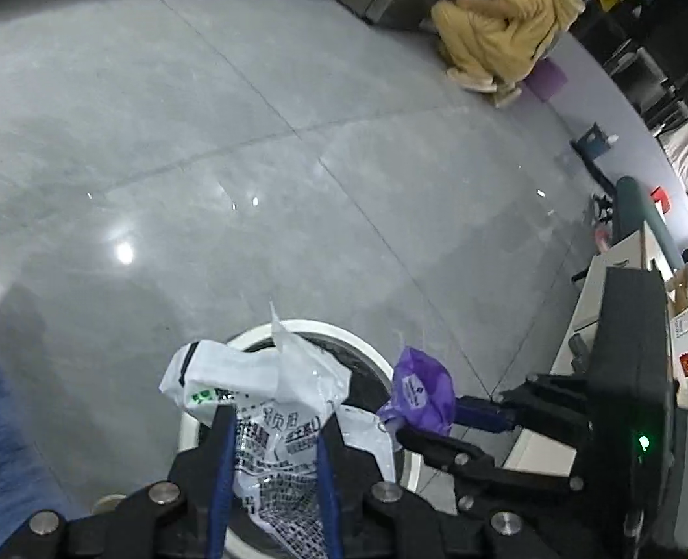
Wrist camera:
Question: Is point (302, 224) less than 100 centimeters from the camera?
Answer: yep

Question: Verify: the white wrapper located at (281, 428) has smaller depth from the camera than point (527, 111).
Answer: yep

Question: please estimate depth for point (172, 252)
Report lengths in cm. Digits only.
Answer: 60.8

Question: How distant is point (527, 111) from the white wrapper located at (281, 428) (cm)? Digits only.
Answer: 284.8

